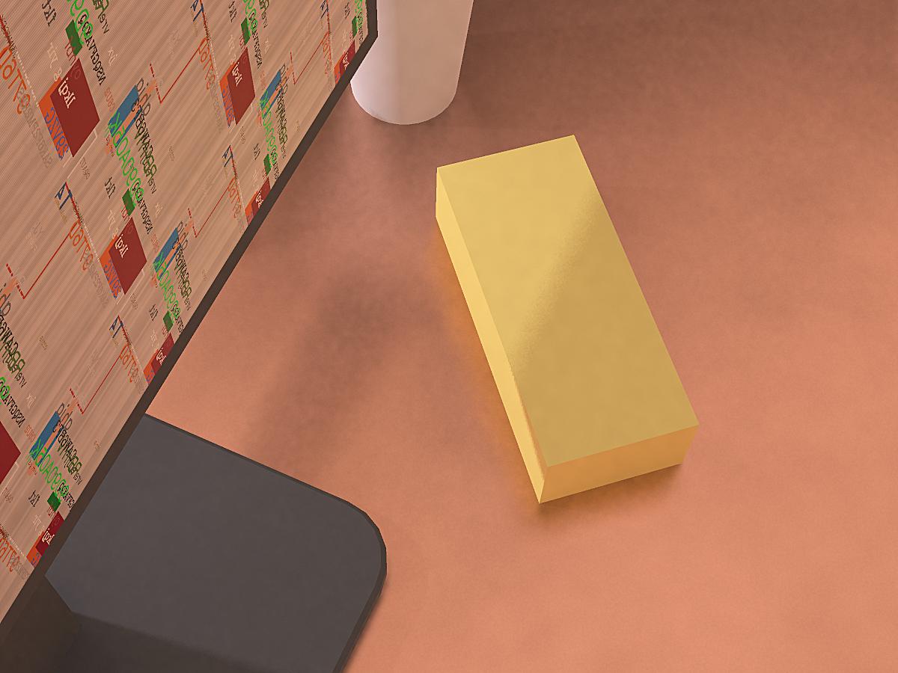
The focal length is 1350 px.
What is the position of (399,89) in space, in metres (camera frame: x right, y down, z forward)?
(-0.021, -0.106, 0.575)

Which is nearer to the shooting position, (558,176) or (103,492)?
(103,492)

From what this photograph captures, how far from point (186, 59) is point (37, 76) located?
0.072 meters

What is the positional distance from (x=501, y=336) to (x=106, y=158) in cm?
20.5

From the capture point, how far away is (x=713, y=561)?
507 mm

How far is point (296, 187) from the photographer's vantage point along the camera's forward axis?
58.4 cm

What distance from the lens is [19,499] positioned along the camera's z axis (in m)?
0.368

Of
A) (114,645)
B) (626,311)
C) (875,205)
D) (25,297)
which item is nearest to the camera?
(25,297)

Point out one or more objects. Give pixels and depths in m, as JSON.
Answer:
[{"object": "block", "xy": [562, 319], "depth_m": 0.514}]

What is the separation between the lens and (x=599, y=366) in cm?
50.5

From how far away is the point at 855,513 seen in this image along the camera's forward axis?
0.518 metres

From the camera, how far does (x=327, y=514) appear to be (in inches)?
19.77

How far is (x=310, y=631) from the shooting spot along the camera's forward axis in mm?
481

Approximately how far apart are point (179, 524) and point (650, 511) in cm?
17.8

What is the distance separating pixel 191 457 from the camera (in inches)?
20.15

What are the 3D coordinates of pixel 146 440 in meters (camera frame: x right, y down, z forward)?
(-0.116, 0.040, 0.515)

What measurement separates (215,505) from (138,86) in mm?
205

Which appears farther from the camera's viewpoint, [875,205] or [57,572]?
[875,205]
